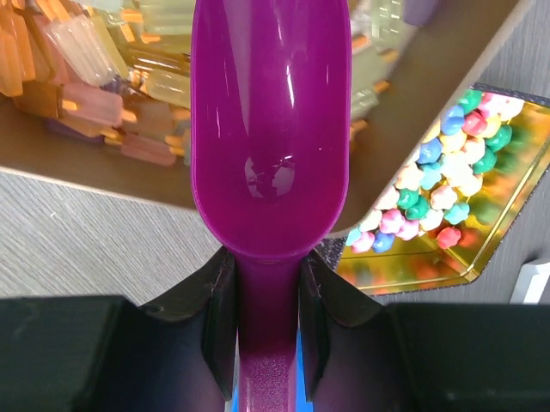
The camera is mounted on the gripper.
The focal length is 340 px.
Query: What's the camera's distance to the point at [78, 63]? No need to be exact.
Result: 0.15 meters
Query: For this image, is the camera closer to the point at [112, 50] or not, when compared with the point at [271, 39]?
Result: no
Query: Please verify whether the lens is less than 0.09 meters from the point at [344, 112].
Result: no
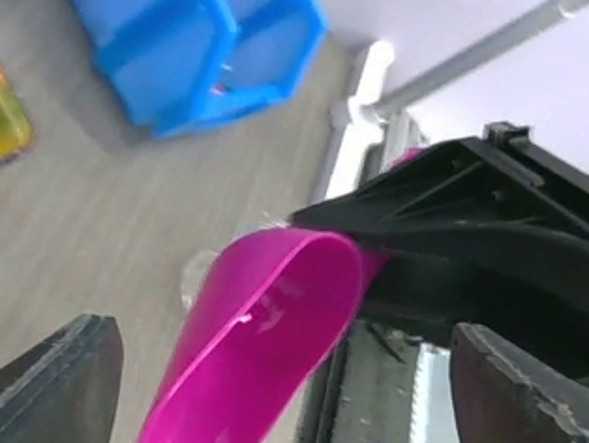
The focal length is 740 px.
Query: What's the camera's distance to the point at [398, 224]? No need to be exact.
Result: 0.28 meters
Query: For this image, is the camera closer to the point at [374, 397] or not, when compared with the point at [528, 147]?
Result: no
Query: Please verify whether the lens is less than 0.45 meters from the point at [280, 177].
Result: no
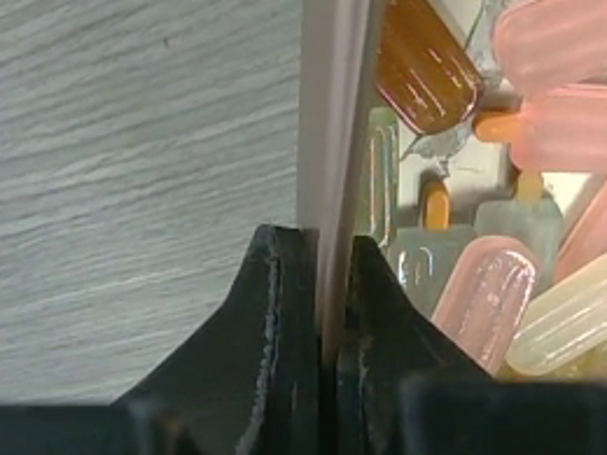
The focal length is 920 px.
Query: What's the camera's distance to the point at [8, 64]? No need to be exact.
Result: 0.23 meters
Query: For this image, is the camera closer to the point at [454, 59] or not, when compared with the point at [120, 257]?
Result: yes
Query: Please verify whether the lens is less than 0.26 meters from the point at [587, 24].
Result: yes
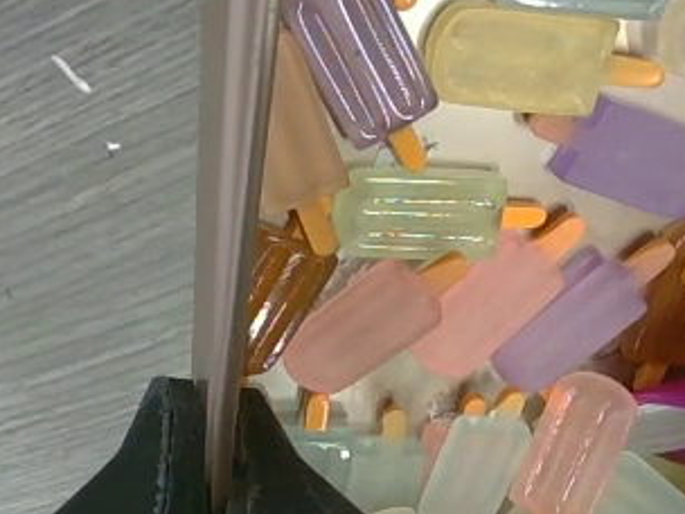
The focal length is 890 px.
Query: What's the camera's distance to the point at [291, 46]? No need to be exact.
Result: 0.16 meters
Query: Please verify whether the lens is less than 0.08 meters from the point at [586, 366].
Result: no
